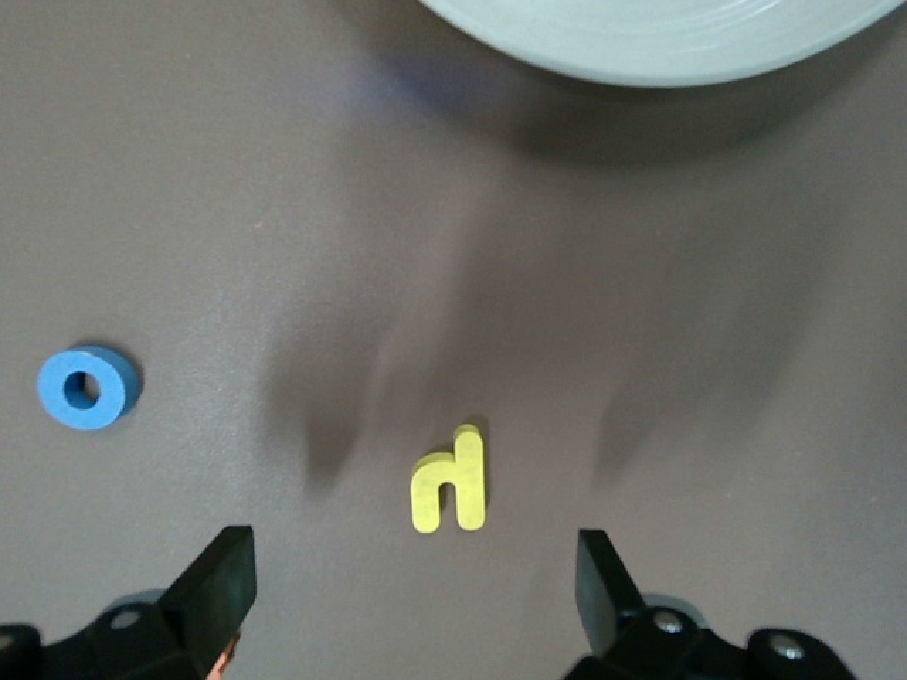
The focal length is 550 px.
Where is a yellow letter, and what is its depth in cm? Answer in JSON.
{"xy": [461, 468], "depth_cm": 17.3}
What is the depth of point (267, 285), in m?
0.165
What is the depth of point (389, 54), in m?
0.153
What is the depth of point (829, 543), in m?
0.191
